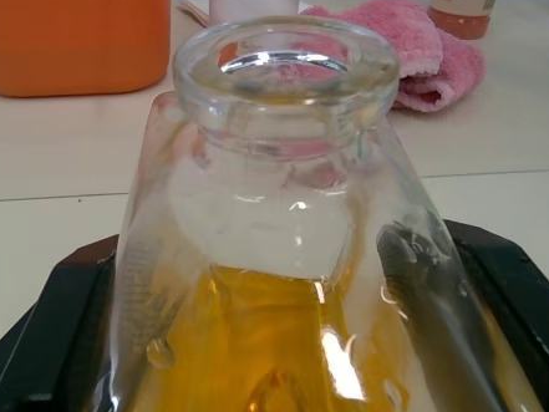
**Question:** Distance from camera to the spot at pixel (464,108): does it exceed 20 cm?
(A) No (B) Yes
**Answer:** (B)

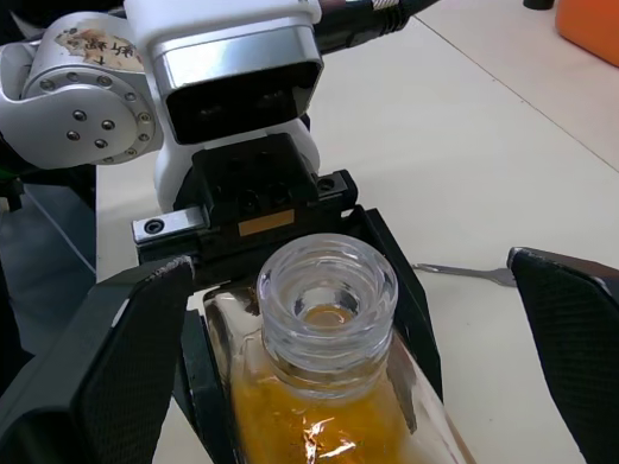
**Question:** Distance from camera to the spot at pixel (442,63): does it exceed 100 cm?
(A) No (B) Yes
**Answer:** (A)

